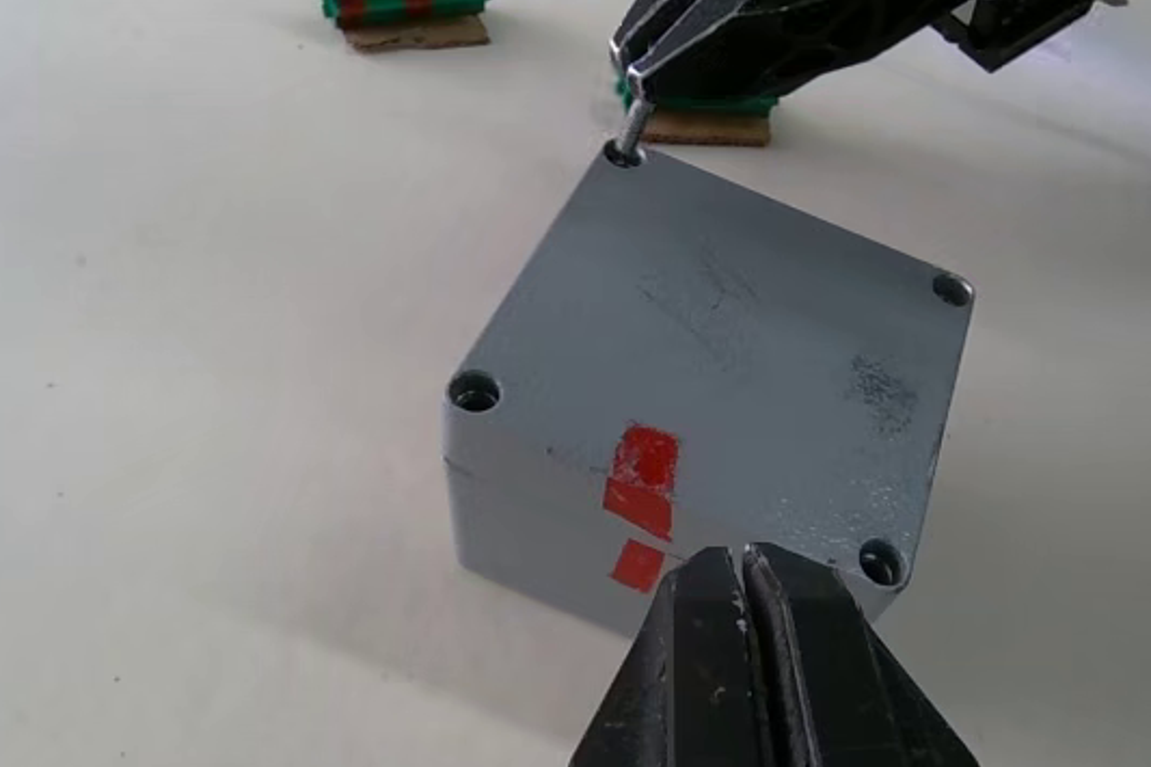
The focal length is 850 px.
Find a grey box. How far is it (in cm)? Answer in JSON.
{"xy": [711, 364], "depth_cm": 14.1}
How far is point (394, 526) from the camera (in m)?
0.174
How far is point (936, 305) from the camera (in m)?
0.159
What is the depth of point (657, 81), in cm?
14.4
